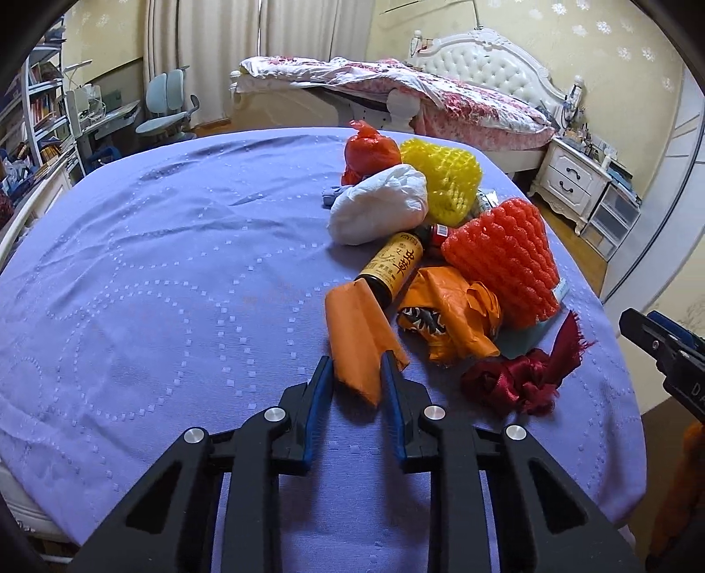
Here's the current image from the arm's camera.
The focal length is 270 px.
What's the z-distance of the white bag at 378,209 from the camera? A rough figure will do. 156 millimeters
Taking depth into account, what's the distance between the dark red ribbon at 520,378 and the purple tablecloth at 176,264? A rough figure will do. 222 millimeters
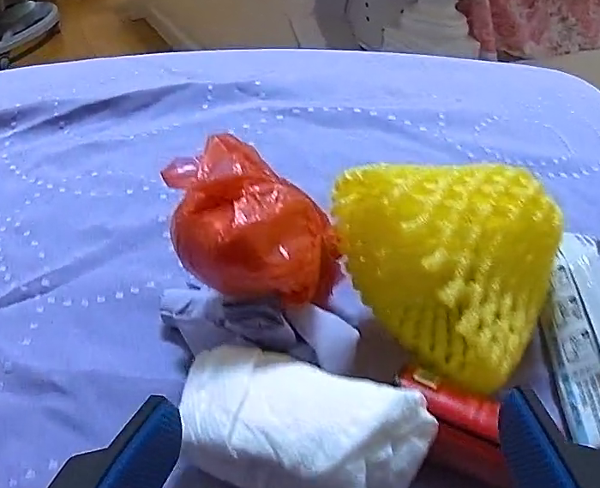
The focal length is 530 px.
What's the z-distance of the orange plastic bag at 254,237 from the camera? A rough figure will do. 126 millimeters
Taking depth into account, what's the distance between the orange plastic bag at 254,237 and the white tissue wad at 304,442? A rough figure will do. 49 millimeters
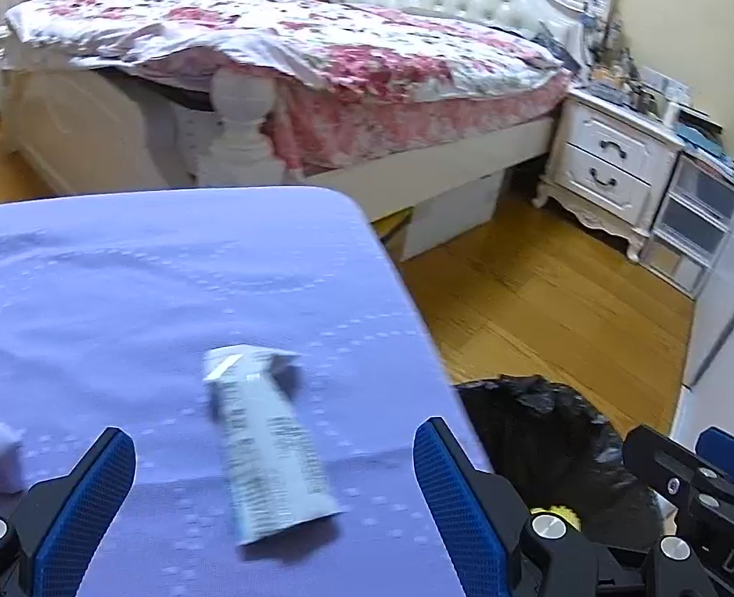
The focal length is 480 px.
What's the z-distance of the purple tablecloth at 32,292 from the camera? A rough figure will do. 233 millimeters
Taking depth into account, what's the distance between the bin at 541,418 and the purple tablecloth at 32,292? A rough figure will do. 417 millimeters
